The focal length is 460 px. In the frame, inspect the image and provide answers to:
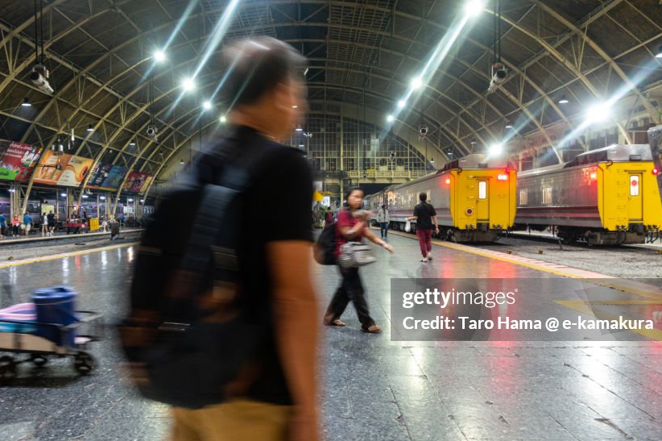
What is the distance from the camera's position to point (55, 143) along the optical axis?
2993cm

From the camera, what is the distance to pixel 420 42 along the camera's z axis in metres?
28.1

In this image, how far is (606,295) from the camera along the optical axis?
292 inches

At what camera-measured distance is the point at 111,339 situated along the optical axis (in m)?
5.11

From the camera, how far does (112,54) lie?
25801 millimetres

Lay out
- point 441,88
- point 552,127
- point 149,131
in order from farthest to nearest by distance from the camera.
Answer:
point 441,88
point 552,127
point 149,131

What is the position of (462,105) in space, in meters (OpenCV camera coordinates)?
(9.93, -8.73, 35.14)

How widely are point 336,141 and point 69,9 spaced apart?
29.9 m

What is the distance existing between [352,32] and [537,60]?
11656 mm

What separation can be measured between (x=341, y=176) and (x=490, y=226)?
95.4 feet

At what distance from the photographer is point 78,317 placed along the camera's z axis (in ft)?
13.4

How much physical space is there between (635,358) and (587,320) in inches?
58.7

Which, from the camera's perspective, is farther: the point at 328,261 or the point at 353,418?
the point at 328,261

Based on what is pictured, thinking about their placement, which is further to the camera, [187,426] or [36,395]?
[36,395]

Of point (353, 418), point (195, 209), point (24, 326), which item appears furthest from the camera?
point (24, 326)

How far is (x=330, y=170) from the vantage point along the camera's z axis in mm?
48173

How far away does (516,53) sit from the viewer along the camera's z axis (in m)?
27.1

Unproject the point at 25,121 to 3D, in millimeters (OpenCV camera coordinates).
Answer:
(-18380, -5955, 26666)

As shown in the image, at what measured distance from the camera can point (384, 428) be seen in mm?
2989

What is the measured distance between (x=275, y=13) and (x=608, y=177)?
69.0 feet

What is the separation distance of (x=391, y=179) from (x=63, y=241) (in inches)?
1256

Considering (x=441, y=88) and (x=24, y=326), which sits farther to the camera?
(x=441, y=88)

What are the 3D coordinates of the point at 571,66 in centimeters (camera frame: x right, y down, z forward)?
(1178, -756, 2303)
